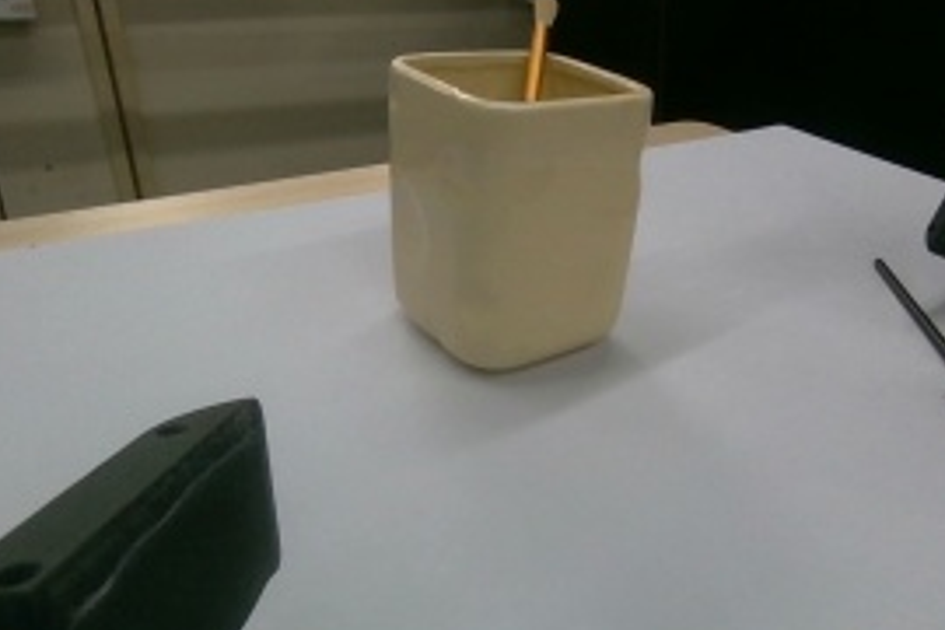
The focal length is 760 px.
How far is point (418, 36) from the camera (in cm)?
161.0
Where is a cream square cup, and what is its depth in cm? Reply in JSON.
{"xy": [516, 173], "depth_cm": 25.9}
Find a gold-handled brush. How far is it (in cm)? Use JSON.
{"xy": [547, 8], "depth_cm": 32.4}
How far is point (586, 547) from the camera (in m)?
0.238
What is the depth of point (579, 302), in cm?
31.0
